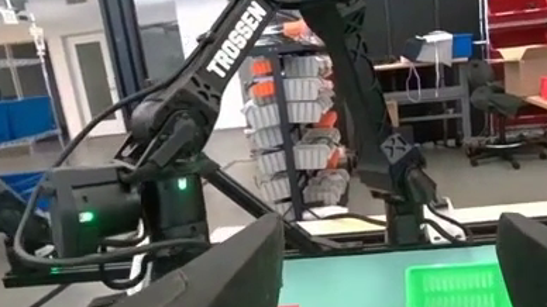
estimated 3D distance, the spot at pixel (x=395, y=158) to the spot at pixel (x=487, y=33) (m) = 3.71
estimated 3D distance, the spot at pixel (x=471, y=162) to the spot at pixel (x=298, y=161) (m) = 1.78
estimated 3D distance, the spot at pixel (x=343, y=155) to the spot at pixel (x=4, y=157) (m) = 2.95
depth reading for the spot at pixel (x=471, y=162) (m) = 3.73
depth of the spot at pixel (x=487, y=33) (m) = 3.72
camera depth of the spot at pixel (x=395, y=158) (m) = 0.59
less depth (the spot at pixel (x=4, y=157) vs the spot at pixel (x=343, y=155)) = spot at pixel (x=343, y=155)
